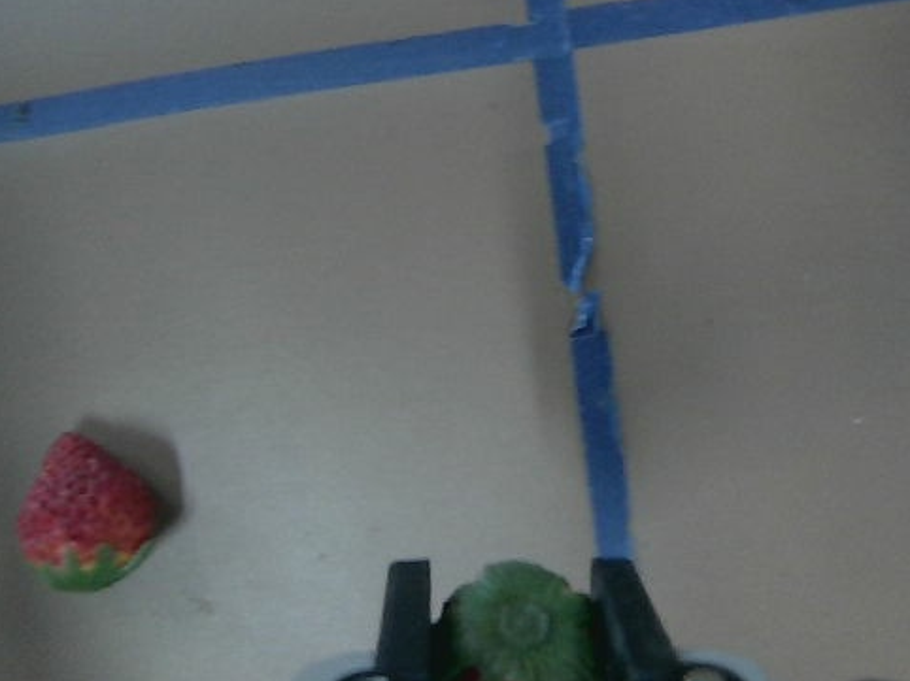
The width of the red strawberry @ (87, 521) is 3 cm.
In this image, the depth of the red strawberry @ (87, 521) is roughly 21 cm.
